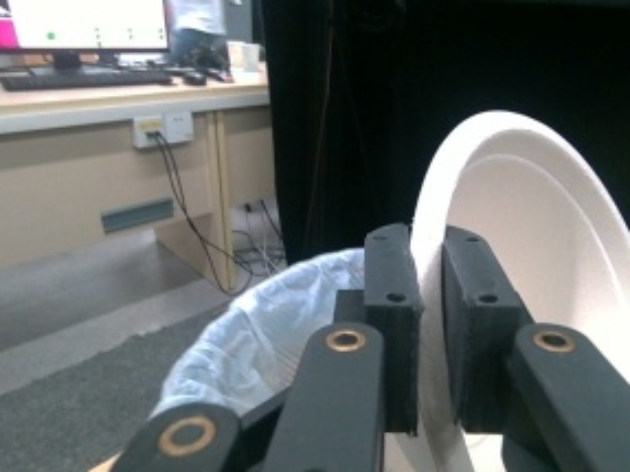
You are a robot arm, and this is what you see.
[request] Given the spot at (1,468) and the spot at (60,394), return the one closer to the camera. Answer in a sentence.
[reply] Between the spot at (60,394) and the spot at (1,468), the nearer to the camera turns out to be the spot at (1,468).
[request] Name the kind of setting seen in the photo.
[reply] An indoor office or lab
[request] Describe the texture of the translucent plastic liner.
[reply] The liner looks thin, crinkled and wrinkled.
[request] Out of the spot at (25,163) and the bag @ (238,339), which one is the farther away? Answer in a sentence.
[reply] Between the spot at (25,163) and the bag @ (238,339), the more distant from the lens is the spot at (25,163).
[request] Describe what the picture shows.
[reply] A dark gripper holds a white bowl by its rim near a bin lined with a plastic bag, with a desk, a monitor and a black curtain-like backdrop behind.
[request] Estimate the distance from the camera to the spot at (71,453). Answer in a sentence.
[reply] The depth at the spot at (71,453) is 3.9 feet.
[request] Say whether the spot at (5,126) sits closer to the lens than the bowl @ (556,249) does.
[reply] No
